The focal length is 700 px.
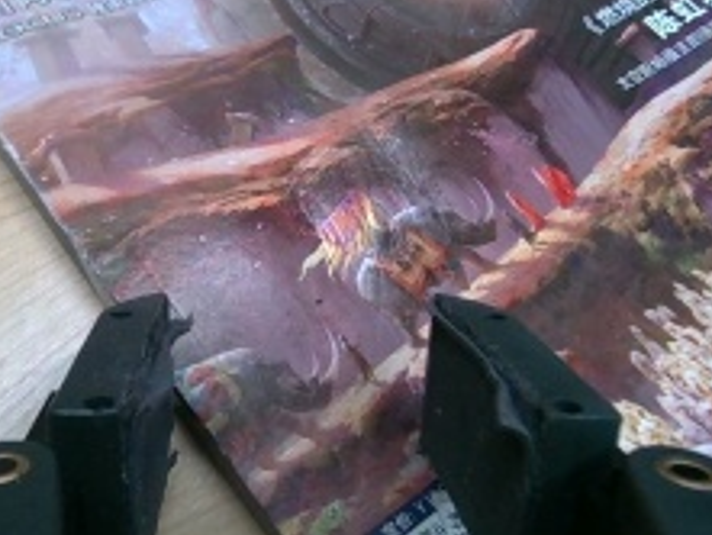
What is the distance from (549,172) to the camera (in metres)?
0.148

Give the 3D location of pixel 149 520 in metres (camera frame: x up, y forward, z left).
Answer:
(-0.030, 0.077, 0.024)

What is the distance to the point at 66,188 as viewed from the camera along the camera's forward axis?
10.7 centimetres

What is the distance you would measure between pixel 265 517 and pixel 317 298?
34 mm

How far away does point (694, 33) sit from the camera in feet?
0.628

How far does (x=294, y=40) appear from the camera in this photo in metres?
0.153

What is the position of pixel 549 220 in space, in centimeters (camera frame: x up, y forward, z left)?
(0.8, 13.8, -3.5)

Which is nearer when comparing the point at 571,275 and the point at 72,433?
the point at 72,433

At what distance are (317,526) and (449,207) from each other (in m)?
0.065

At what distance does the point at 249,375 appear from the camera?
0.095 m

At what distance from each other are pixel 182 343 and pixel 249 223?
26 millimetres

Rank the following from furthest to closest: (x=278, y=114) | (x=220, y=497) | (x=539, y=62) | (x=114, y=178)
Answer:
(x=539, y=62), (x=278, y=114), (x=114, y=178), (x=220, y=497)

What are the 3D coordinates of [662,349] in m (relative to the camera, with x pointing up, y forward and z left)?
(-0.014, 0.122, -0.048)

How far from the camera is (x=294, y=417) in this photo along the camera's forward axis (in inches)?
3.71

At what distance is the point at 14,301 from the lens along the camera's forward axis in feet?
0.360

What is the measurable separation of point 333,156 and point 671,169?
0.245 feet

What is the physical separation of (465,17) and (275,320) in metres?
0.105

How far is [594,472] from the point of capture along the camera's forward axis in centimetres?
7.3

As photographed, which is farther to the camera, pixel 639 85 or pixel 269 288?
pixel 639 85

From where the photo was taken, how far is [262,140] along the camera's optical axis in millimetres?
128

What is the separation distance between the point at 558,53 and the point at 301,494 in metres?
0.130

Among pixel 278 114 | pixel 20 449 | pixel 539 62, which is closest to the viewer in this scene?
pixel 20 449

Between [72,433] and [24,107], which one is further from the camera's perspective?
[24,107]
